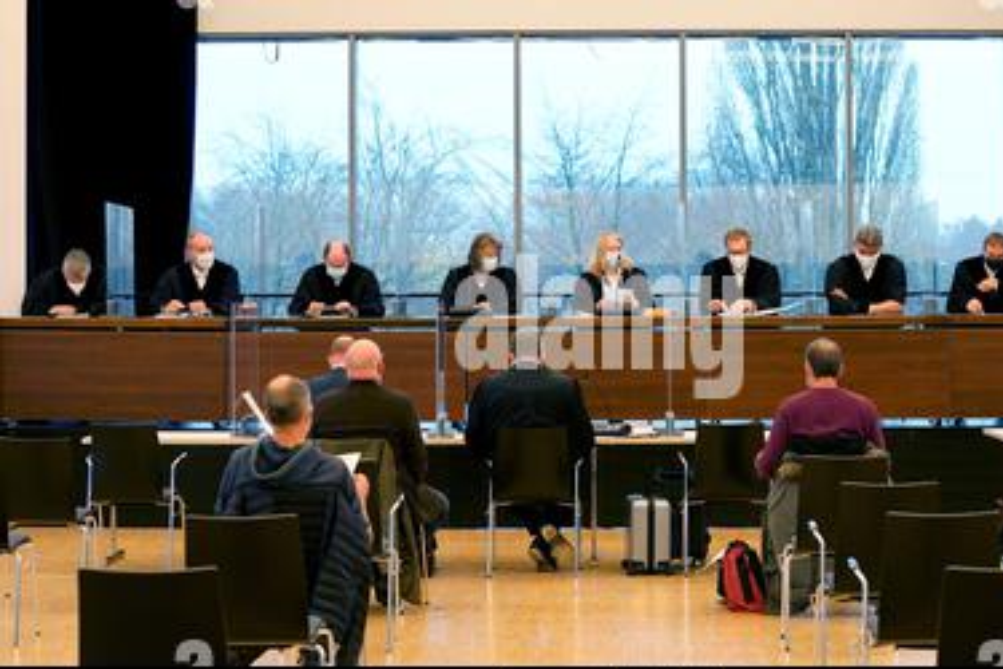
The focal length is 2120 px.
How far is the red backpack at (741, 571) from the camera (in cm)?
1000.0
